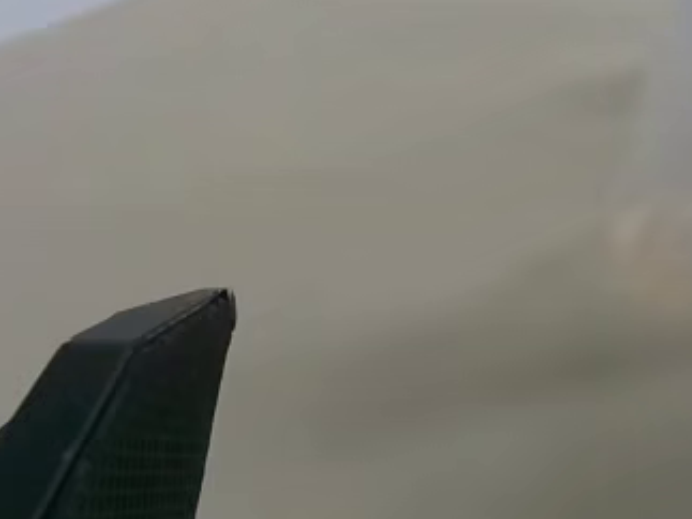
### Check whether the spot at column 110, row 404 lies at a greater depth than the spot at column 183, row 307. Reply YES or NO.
NO

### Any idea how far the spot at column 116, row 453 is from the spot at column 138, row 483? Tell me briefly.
That's roughly 0.2 in.

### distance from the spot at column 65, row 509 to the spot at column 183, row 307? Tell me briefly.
Just about 1.2 in.

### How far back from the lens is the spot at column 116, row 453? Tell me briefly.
Maybe 2.8 in.

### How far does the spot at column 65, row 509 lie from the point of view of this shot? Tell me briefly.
Approximately 2.5 in.

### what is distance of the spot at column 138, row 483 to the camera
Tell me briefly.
Looks like 3.0 in.

